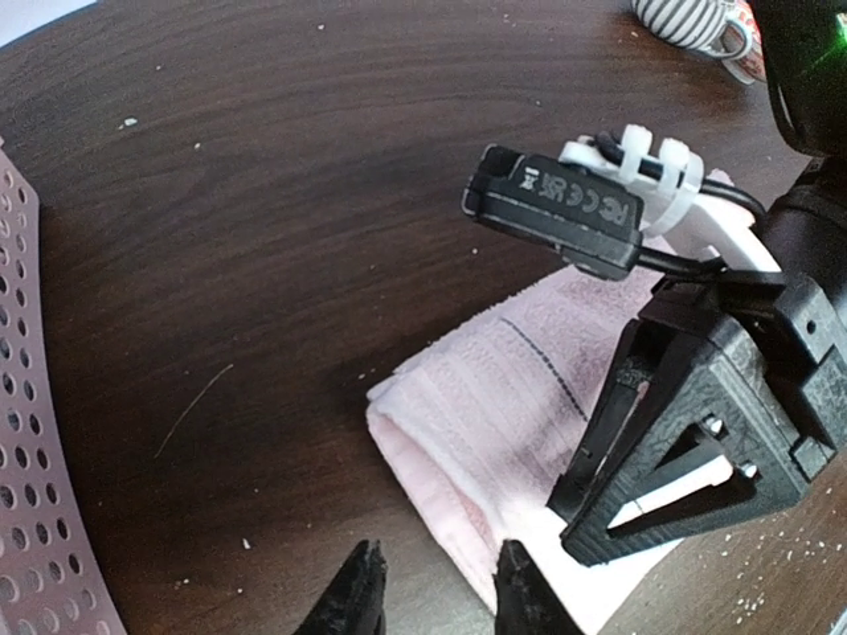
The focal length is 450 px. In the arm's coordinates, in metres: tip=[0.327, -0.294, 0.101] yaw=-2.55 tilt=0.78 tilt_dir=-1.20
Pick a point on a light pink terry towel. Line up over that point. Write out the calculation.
Light pink terry towel: pixel (478, 422)
Going straight down, the gripper lands at: (394, 523)
Offset right in the image ≈ 0.029 m
Offset up in the image ≈ 0.041 m
Image right, in the arm's axes = (cos(yaw), sin(yaw)) = (cos(-2.55), sin(-2.55)) = (-0.830, -0.558)
Image up, in the arm's axes = (-sin(yaw), cos(yaw)) = (0.558, -0.830)
Move = offset right × image right + offset up × image up = 0.029 × (-0.830, -0.558) + 0.041 × (0.558, -0.830) = (-0.001, -0.050) m
Goal = tip + move = (0.327, -0.294) + (-0.001, -0.050) = (0.326, -0.344) m
Distance to move = √((-0.001)² + (-0.050)²) = 0.050 m
Lined up to begin with (within 0.02 m)? 0.050 ≥ 0.02, so no
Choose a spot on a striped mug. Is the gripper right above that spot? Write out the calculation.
Striped mug: pixel (692, 25)
Going straight down, the gripper lands at: (394, 523)
Offset right in the image ≈ 0.238 m
Offset up in the image ≈ 0.371 m
Image right, in the arm's axes = (cos(yaw), sin(yaw)) = (cos(-2.55), sin(-2.55)) = (-0.830, -0.558)
Image up, in the arm's axes = (-sin(yaw), cos(yaw)) = (0.558, -0.830)
Move = offset right × image right + offset up × image up = 0.238 × (-0.830, -0.558) + 0.371 × (0.558, -0.830) = (0.009, -0.441) m
Goal = tip + move = (0.327, -0.294) + (0.009, -0.441) = (0.336, -0.735) m
Distance to move = √(0.009² + (-0.441)²) = 0.441 m
Lined up (within 0.02 m)? 0.441 ≥ 0.02, so no
